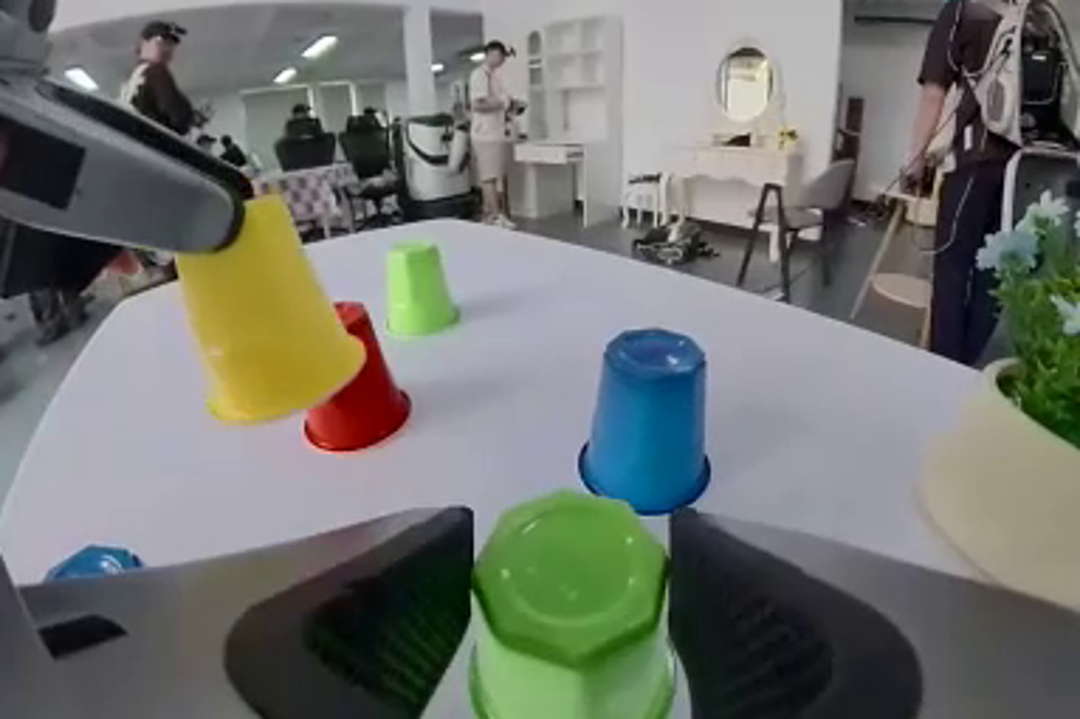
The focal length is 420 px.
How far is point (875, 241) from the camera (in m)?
3.594
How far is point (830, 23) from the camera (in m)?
2.679
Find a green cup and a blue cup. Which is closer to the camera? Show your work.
Green cup: at (421, 308), depth ≈ 39.0 cm
Blue cup: at (647, 455), depth ≈ 19.7 cm
Depths: 19.7 < 39.0
Closer to the camera: blue cup
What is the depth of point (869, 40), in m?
4.179
